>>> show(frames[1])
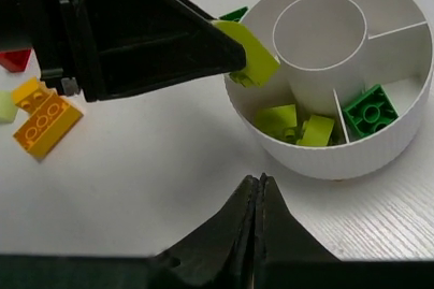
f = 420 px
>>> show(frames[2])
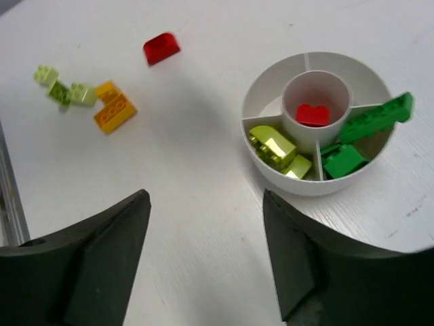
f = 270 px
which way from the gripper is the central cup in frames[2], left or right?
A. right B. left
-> A
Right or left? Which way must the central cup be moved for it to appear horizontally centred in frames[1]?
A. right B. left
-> B
